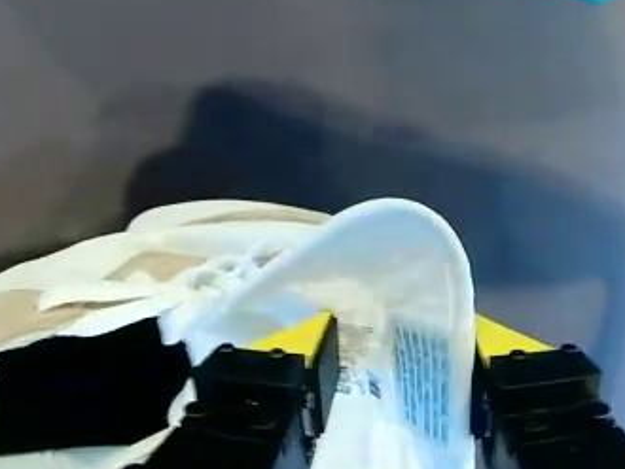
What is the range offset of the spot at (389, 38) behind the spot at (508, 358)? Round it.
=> 0.15 m
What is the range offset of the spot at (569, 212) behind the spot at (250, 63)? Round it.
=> 0.10 m
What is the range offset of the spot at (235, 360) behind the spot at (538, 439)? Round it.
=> 0.03 m
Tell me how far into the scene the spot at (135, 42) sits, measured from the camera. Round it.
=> 0.18 m
